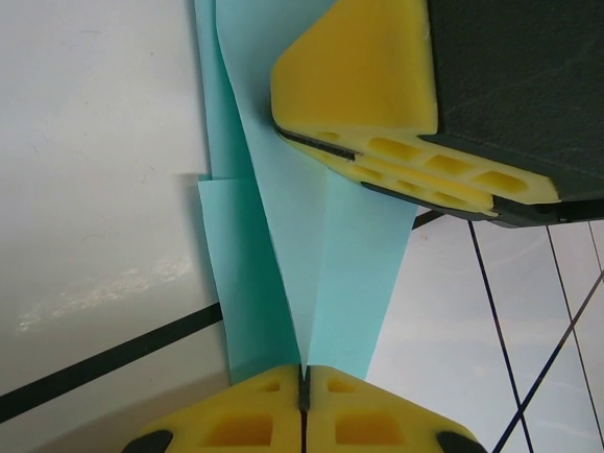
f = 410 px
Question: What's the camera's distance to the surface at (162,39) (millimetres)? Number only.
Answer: 94

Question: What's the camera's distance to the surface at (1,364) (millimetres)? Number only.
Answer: 64

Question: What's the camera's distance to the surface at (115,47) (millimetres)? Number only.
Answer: 86

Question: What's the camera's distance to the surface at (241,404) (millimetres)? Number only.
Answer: 72

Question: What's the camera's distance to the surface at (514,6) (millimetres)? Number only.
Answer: 70

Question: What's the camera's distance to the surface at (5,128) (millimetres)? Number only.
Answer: 70

